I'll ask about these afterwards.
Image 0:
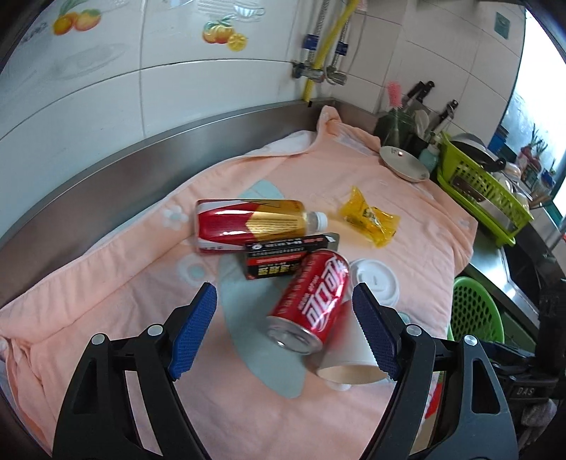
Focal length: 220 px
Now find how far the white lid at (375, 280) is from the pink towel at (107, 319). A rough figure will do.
359 millimeters
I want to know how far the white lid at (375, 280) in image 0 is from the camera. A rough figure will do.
282 millimeters
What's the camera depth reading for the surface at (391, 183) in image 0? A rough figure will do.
520 millimeters
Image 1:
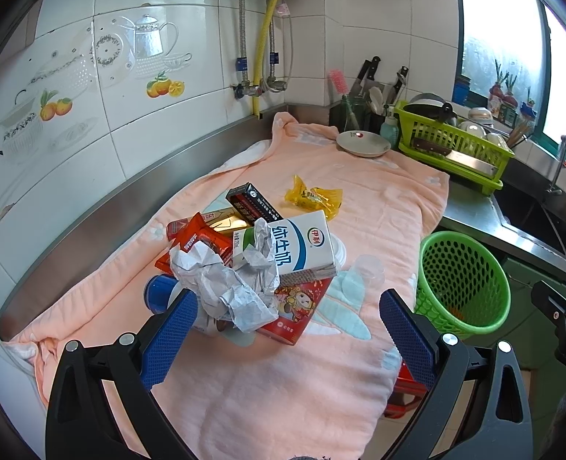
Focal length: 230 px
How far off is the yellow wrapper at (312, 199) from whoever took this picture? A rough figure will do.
416 millimeters
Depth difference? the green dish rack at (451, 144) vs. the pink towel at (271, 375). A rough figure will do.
265 millimeters
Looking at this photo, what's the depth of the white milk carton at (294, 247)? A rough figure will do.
227 millimeters
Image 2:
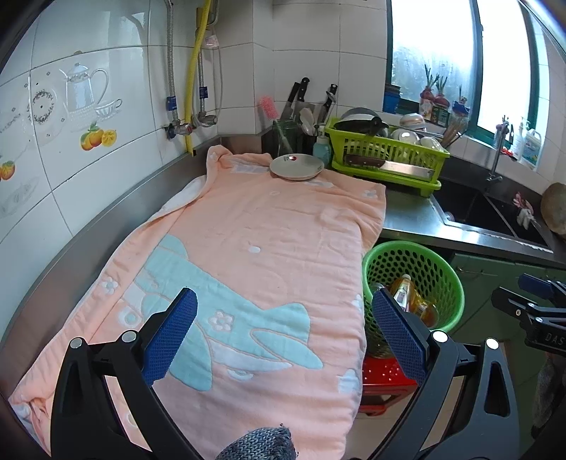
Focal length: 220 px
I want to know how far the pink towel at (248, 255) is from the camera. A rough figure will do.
422 millimeters
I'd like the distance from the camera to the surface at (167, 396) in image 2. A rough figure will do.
197 millimeters
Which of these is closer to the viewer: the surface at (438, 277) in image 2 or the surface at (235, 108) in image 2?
The surface at (438, 277) in image 2
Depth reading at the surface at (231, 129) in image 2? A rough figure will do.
752 millimeters
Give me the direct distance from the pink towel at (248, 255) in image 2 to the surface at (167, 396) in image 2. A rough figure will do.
298 millimeters
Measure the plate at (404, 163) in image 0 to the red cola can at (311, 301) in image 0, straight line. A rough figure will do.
629 millimeters
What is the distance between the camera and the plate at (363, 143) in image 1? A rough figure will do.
691 millimeters
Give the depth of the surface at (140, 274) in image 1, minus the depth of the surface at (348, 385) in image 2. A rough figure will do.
114 millimeters
